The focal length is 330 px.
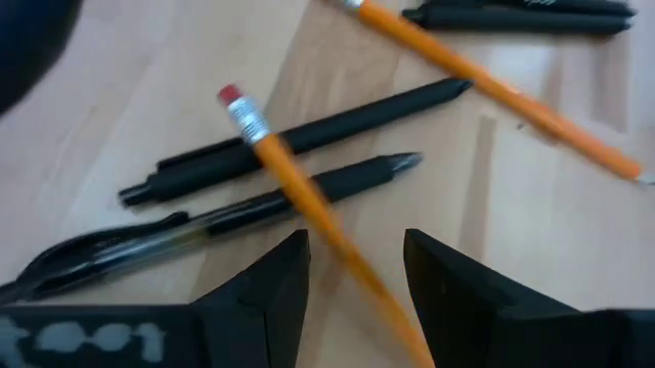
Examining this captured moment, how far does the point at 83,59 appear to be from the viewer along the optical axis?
0.369 ft

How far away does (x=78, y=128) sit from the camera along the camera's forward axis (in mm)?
107

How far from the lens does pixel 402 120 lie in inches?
5.50

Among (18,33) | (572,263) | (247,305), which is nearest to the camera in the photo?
(247,305)

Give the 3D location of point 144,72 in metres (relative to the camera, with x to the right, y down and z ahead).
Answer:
(-0.066, -0.041, 0.117)

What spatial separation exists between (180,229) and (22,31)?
0.279 ft

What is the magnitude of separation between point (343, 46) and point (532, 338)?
0.411 ft

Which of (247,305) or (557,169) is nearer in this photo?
(247,305)

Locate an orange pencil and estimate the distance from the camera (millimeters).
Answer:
(306, 199), 115 millimeters

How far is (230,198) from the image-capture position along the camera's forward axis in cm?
11.5

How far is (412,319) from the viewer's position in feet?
0.399

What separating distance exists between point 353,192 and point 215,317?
0.090 metres

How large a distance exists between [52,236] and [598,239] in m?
0.216

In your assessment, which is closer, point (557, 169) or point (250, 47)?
point (250, 47)

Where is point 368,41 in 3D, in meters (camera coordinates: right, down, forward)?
(0.017, -0.064, 0.144)

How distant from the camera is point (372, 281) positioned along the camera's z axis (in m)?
0.120

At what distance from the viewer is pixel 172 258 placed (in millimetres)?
106

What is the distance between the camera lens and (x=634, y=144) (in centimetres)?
17.3
